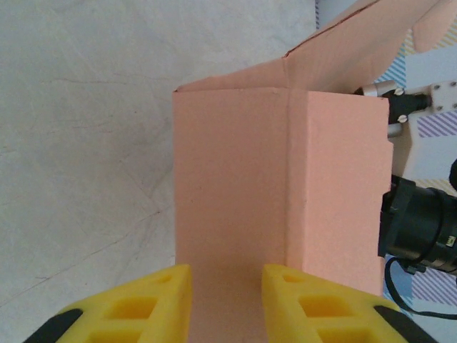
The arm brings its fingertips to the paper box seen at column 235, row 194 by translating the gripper 3mm to the right, 24mm up and 14mm forward.
